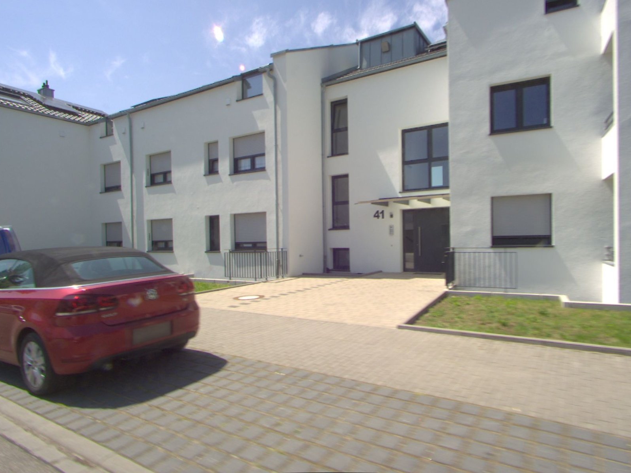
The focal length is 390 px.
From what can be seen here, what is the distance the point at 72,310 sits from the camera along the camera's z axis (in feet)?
12.4

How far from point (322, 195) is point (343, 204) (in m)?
0.94

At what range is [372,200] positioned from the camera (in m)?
14.6

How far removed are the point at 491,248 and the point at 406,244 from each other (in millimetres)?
5542

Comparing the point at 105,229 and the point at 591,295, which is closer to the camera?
the point at 591,295

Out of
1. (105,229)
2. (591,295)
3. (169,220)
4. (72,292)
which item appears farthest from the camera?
(105,229)

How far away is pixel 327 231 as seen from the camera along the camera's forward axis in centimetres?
1568

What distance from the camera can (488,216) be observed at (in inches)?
400

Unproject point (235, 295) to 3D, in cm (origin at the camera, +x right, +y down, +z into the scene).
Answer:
(-203, 145, 992)

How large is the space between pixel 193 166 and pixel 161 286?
12.9 metres

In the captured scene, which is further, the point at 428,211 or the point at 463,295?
the point at 428,211

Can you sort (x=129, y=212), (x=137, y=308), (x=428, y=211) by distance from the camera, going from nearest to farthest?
1. (x=137, y=308)
2. (x=428, y=211)
3. (x=129, y=212)

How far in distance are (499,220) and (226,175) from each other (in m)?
9.99

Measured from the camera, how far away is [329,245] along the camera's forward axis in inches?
615

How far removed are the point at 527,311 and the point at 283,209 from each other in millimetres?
8731

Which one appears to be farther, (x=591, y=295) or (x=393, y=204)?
(x=393, y=204)

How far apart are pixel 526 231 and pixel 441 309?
415cm

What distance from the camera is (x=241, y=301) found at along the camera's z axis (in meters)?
8.91

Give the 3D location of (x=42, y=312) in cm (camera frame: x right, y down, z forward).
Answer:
(-265, 71, 384)

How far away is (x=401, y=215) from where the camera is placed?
555 inches

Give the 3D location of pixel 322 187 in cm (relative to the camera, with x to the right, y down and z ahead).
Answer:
(27, -189, 1551)

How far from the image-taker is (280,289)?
10.6 metres

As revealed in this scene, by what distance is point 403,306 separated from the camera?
25.6ft
